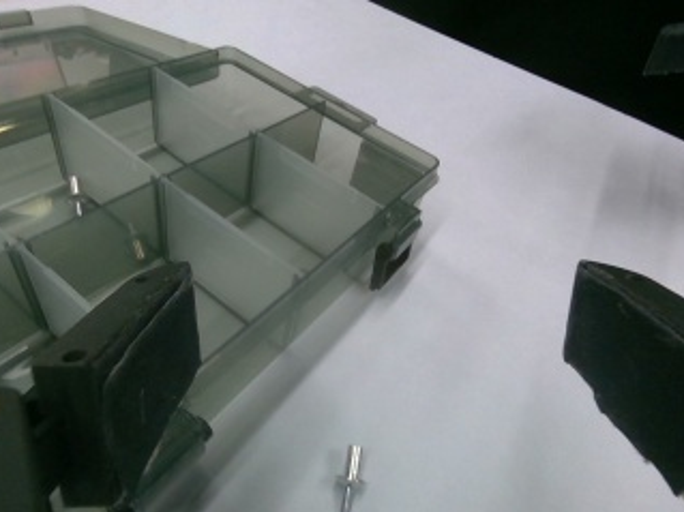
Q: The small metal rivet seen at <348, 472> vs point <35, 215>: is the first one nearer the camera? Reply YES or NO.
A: YES.
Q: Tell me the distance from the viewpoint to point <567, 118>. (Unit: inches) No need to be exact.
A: Approximately 15 in.
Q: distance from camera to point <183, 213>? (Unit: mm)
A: Approximately 160 mm.
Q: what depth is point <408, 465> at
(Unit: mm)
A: Approximately 150 mm.
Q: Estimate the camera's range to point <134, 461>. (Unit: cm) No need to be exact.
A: Approximately 6 cm.
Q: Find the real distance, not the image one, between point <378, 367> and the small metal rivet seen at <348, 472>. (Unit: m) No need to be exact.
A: Approximately 0.04 m.
